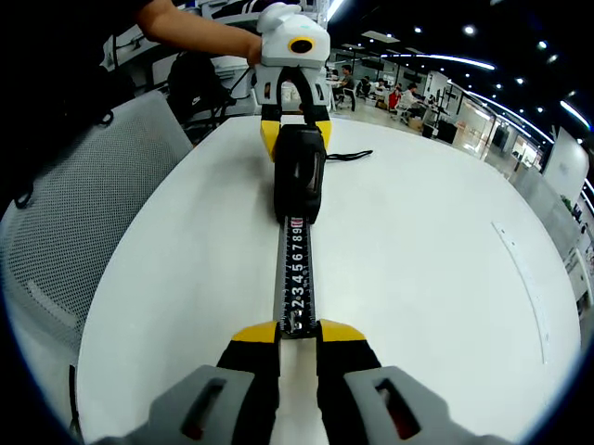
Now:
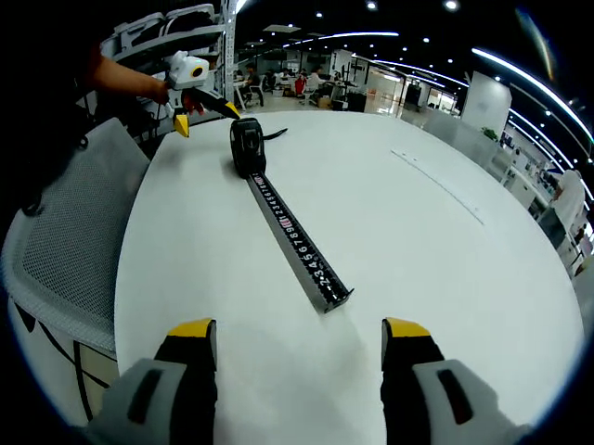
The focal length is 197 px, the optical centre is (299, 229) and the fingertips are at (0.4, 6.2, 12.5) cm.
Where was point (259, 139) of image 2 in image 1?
[316, 165]
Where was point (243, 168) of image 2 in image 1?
[281, 207]
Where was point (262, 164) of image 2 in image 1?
[313, 207]
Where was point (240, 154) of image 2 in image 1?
[284, 183]
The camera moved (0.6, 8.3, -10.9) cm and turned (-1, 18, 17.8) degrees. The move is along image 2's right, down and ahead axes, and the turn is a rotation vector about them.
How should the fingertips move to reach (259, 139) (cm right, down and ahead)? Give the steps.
Match in image 1: (316, 165)
Lens distortion: too large to triangulate
Depth by eye ≈ 26.9 cm
Right of the camera ≈ -6.1 cm
Down from the camera ≈ -13.5 cm
Offset = (right, down, depth) - fingertips = (-6.1, -13.5, 26.9) - (0.4, 6.2, 12.5) = (-6.5, -19.7, 14.4) cm
Is that point where the fingertips would close? no
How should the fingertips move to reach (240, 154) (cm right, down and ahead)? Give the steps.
Match in image 1: (284, 183)
Lens distortion: too large to triangulate
Depth by eye ≈ 27.4 cm
Right of the camera ≈ -9.0 cm
Down from the camera ≈ -11.4 cm
Offset = (right, down, depth) - fingertips = (-9.0, -11.4, 27.4) - (0.4, 6.2, 12.5) = (-9.4, -17.6, 14.9) cm
Is that point where the fingertips would close? no
